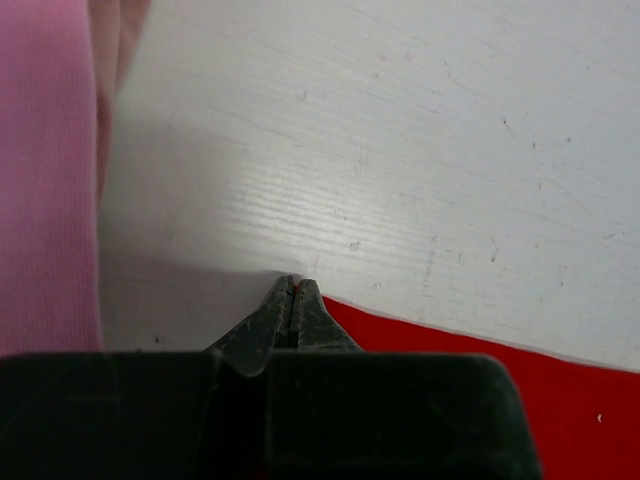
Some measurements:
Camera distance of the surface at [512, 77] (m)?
0.171 meters

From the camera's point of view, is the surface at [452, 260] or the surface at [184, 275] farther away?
The surface at [452, 260]

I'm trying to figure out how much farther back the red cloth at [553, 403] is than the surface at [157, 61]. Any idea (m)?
0.063 meters

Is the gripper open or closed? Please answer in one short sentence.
The gripper appears to be closed.

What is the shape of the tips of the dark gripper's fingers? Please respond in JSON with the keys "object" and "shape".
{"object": "gripper fingertips", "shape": "tapered"}

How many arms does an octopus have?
Eight arms

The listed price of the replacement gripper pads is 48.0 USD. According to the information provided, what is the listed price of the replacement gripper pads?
48.0 USD

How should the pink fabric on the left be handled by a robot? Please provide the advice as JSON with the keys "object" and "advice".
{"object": "pink fabric", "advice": "Pinch it gently at an edge or fold and lift it slowly, as it is soft and flexible."}

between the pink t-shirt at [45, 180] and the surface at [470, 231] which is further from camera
The surface at [470, 231]

